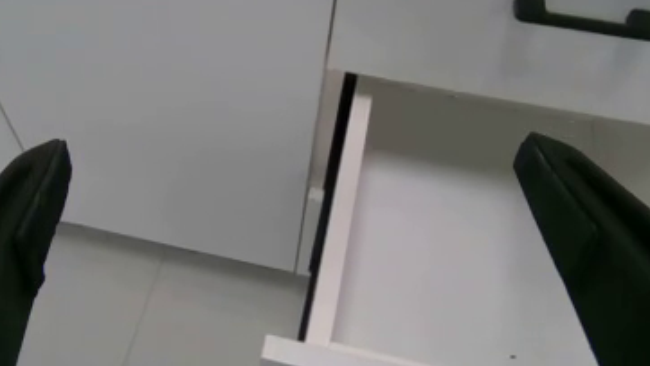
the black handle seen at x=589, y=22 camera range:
46 centimetres
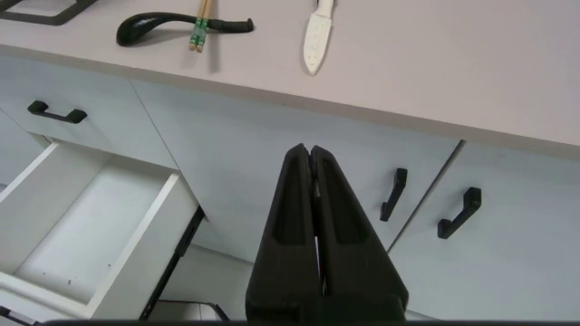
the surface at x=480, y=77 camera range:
32 centimetres
